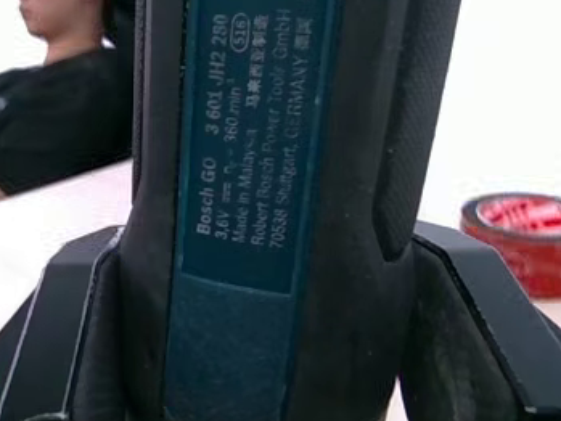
Judging by eye, the spot at [203, 61] is 6 cm from the camera.
The estimated depth of the spot at [348, 111] from the camera is 6 cm.
The spot at [278, 148] is at a depth of 6 cm.
From the lens, the spot at [214, 256] is about 7 cm away.
Judging by eye, the spot at [129, 278] is 8 cm from the camera.
Measured from the camera, the spot at [251, 318] is 7 cm away.
The camera sees the spot at [511, 394] at a depth of 6 cm.
